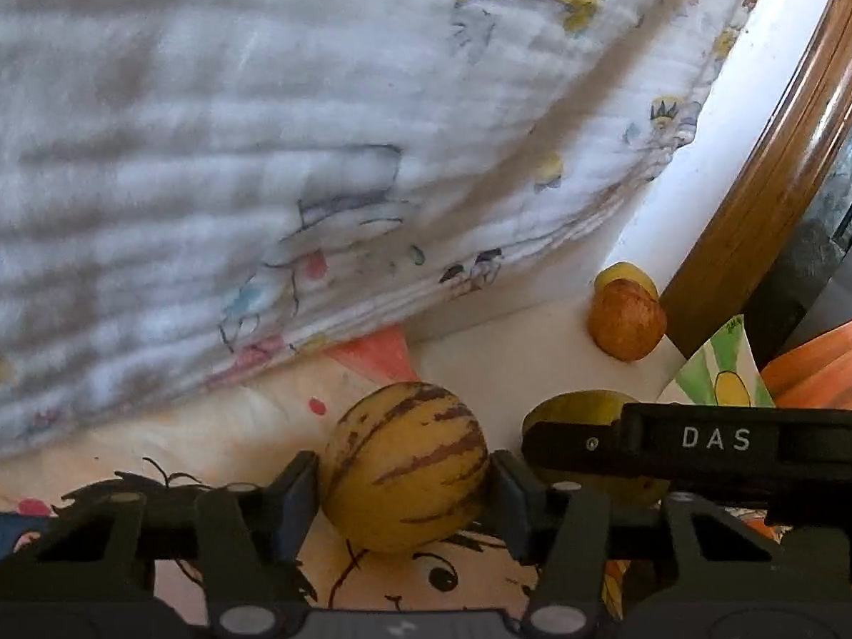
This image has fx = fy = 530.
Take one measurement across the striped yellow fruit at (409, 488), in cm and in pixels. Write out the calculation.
Real size ≈ 4.3 cm
Edge pixels: (369, 394), (432, 542)
Apparent size = √((432 − 369)² + (542 − 394)²) = 161 px
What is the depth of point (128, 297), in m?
0.084
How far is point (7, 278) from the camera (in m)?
0.062
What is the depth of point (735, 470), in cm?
11.8
